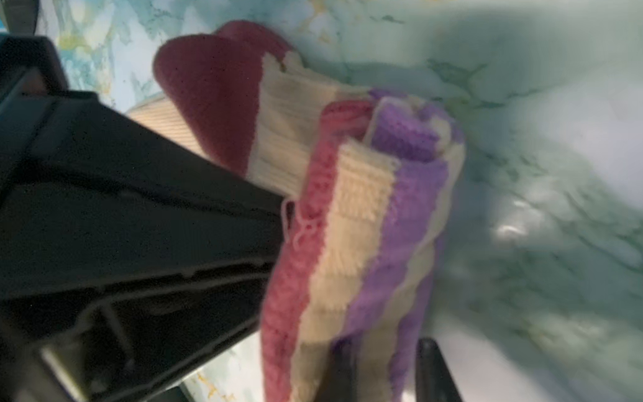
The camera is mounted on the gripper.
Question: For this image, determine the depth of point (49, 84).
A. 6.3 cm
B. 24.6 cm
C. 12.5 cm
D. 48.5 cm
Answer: C

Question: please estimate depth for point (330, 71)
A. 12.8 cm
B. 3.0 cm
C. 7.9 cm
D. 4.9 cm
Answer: A

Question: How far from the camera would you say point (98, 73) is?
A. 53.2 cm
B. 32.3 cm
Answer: B

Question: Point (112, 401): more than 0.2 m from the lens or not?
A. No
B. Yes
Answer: A

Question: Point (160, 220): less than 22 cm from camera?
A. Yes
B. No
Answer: A

